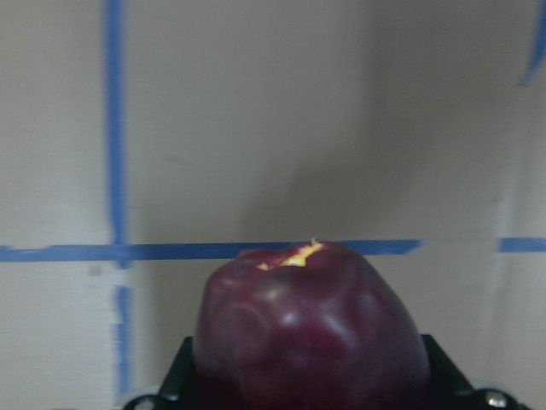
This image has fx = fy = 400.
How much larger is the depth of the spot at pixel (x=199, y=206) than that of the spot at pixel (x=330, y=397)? Relative to the camera, the spot at pixel (x=199, y=206) is deeper than the spot at pixel (x=330, y=397) by 113 millimetres.
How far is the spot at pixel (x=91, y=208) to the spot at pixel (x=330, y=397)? Measured point to point, the spot at pixel (x=91, y=208) and the spot at pixel (x=330, y=397) are 177 millimetres apart.
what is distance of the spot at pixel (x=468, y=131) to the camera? Judging by eye, the spot at pixel (x=468, y=131) is 239 millimetres from the camera.
